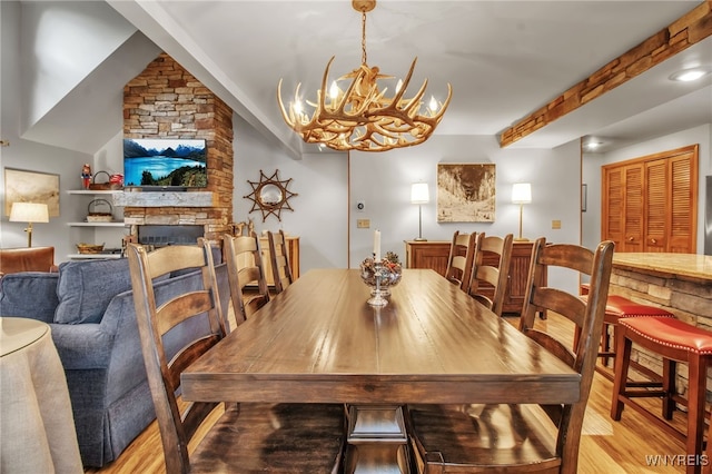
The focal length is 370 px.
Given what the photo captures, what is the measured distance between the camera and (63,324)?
1738mm

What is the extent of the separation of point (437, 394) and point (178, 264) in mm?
834

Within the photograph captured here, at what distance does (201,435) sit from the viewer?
199cm

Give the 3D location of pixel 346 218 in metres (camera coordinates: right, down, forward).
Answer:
(-0.16, -0.31, 6.37)

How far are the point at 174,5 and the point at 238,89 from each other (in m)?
1.26

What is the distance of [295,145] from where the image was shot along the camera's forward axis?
5738 millimetres

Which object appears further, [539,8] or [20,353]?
[539,8]

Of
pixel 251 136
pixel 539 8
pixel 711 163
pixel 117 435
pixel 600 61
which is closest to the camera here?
pixel 117 435

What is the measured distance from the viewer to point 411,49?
276 centimetres

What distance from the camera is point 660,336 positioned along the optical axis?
1.72 meters

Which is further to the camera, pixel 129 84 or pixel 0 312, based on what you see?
pixel 129 84

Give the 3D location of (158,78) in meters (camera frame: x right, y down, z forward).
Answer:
(-2.78, -2.23, 5.25)

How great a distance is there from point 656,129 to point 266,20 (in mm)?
5245

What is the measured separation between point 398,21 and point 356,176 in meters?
2.85

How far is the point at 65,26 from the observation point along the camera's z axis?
4414mm

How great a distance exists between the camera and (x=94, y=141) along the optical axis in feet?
18.7

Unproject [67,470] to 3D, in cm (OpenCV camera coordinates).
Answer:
(-108, 87, 139)

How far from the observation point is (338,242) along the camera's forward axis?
6.41 meters

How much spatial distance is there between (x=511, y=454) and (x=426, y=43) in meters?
2.58

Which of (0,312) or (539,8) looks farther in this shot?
(539,8)

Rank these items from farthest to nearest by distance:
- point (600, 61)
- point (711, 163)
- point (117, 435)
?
point (711, 163), point (600, 61), point (117, 435)

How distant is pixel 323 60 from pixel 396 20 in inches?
30.4

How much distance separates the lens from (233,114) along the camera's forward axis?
20.5 feet
